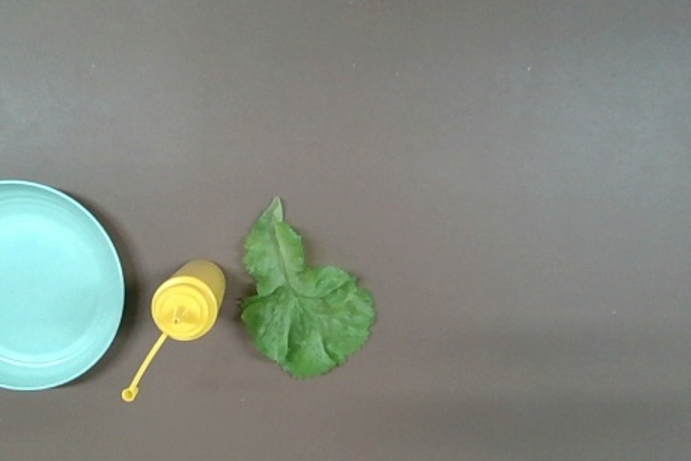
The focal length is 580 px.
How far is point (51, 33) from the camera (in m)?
0.526
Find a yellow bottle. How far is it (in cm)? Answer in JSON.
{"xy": [185, 303], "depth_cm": 41.0}
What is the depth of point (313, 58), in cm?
52.5
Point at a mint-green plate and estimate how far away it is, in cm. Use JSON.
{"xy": [18, 280], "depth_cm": 55.9}
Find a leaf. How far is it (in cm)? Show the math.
Pixel: (310, 317)
Edge pixels: (245, 251), (348, 355)
Size in the image = √((348 - 245)² + (355 - 251)²) = 146 px
True size ≈ 14.0 cm
Distance from the camera = focal length × true size / size in the image = 580 × 14.0 / 146 = 55.6 cm
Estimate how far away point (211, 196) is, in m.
0.548
